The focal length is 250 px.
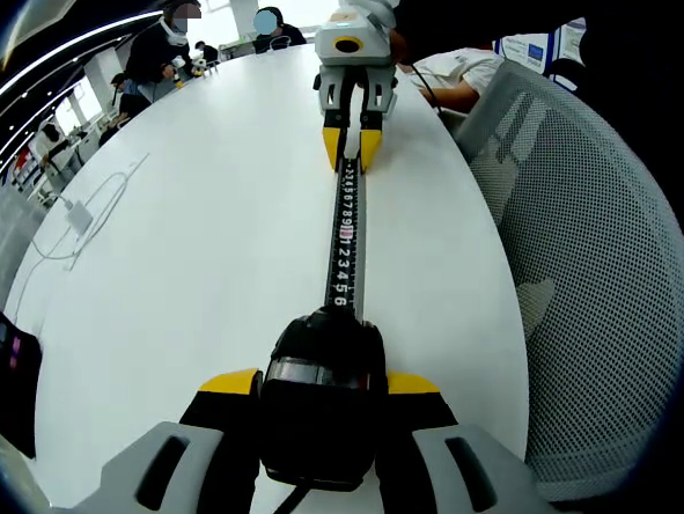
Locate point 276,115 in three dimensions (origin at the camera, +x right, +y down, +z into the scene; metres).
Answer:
(-0.116, -0.260, 0.383)

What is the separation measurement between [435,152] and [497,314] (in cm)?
22.0

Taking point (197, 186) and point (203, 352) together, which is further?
point (197, 186)

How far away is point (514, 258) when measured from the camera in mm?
223

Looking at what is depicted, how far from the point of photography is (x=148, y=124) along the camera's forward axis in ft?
1.76

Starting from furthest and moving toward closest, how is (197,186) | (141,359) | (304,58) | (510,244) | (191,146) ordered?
(304,58)
(191,146)
(197,186)
(510,244)
(141,359)

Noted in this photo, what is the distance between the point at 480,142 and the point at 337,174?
208 mm

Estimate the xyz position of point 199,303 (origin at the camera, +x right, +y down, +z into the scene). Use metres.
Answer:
(-0.119, 0.040, 0.179)

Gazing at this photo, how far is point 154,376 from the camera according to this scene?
0.14 m

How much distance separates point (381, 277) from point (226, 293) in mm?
126

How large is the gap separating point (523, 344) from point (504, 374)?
0.03 meters

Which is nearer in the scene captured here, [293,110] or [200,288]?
[200,288]

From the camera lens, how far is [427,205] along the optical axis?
231mm

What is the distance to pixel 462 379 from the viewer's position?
5.51 inches

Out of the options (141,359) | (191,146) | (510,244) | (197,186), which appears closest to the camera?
(141,359)

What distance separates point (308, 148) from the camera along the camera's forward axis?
300 millimetres

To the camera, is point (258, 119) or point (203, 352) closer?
point (203, 352)

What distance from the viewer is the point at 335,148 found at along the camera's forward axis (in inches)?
9.89

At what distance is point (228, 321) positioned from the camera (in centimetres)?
17.0

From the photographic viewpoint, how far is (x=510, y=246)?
23.0cm

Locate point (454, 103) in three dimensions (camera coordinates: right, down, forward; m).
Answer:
(0.394, -0.523, 0.656)

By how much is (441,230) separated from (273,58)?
122.0 cm

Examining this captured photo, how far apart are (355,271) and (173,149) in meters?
0.44
